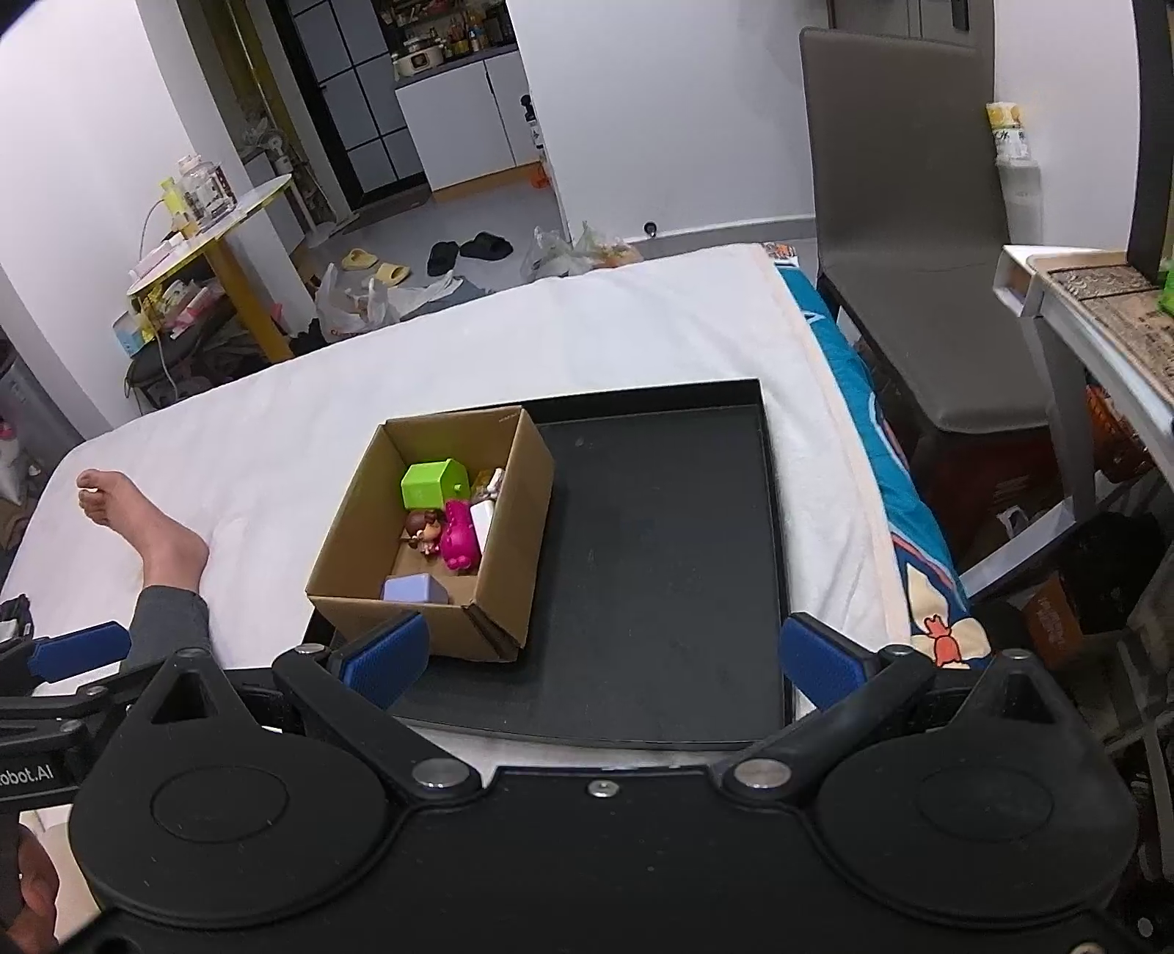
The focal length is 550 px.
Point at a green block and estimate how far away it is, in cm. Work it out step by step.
Position in the image: (428, 481)
Edge pixels: (400, 490), (468, 480)
Apparent span = √((468 − 400)² + (490 − 480)²) = 69 px
Actual span ≈ 6.7 cm
Depth = focal length × actual span / apparent span = 550 × 6.7 / 69 = 53.4 cm
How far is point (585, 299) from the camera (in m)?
0.754
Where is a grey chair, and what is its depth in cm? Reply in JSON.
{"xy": [918, 294], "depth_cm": 67.2}
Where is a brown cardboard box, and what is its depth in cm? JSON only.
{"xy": [507, 558], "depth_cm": 40.2}
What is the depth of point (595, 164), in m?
1.456
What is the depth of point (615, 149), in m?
1.419
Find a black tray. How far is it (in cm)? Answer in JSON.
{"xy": [661, 544], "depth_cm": 46.9}
